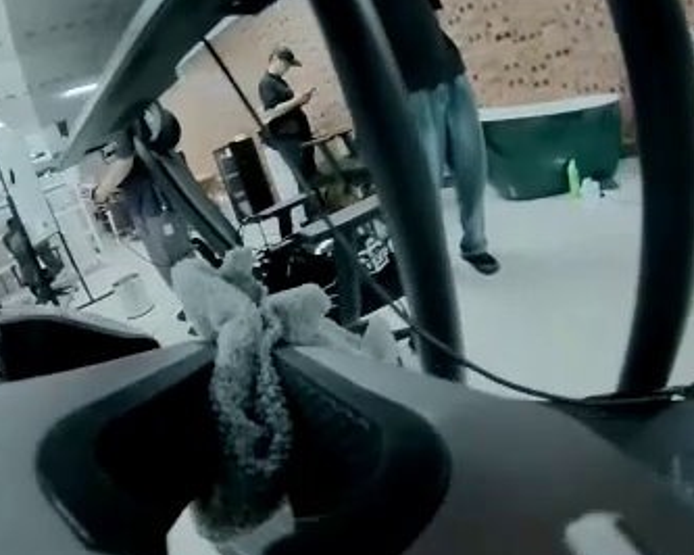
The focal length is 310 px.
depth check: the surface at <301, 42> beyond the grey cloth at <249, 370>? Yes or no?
Yes
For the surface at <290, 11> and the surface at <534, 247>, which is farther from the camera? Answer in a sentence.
For the surface at <290, 11> versus the surface at <534, 247>, the deeper object is the surface at <290, 11>.
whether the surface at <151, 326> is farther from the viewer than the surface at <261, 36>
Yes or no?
No
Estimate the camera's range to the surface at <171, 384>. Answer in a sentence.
The z-distance from the camera to the surface at <171, 384> is 0.08 meters.
